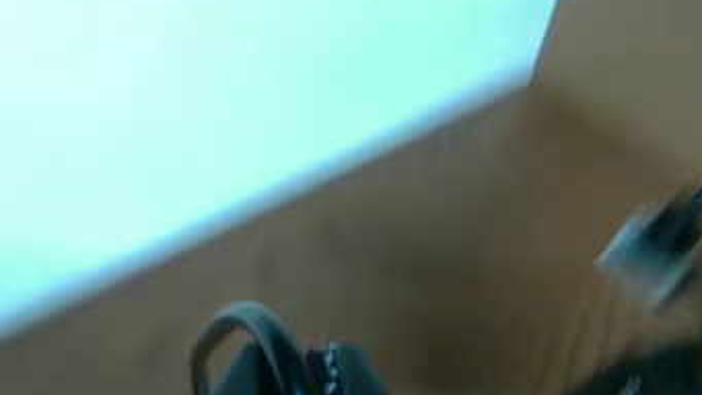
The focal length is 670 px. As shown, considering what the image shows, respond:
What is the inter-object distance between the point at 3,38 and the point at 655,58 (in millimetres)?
764

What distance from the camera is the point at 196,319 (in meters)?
0.613

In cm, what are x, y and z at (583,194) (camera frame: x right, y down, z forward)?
(27.1, -0.5, 81.0)

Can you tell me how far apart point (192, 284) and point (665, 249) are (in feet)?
1.394

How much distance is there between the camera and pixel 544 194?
800 millimetres

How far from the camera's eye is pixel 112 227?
62.1 cm

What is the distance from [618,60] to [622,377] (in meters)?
0.678

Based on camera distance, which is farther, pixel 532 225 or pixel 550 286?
pixel 532 225

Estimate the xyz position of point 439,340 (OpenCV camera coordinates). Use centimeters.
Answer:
(8.0, 13.1, 63.6)

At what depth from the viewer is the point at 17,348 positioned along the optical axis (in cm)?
56.4

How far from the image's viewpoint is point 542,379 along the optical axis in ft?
2.051

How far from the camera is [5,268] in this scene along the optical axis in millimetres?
562

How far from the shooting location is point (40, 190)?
0.536 metres

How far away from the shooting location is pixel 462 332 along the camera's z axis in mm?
648

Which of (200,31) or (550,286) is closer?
(200,31)

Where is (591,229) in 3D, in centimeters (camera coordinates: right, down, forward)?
(26.6, 3.4, 77.0)

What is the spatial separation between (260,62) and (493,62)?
16.90 inches

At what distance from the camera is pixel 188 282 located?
640mm

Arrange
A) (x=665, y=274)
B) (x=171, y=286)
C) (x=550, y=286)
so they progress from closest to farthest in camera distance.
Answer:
1. (x=665, y=274)
2. (x=171, y=286)
3. (x=550, y=286)

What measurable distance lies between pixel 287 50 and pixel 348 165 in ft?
0.629

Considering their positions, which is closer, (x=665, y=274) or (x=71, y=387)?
(x=665, y=274)

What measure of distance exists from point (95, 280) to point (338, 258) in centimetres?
23.7

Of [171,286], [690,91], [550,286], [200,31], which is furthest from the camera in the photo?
[690,91]
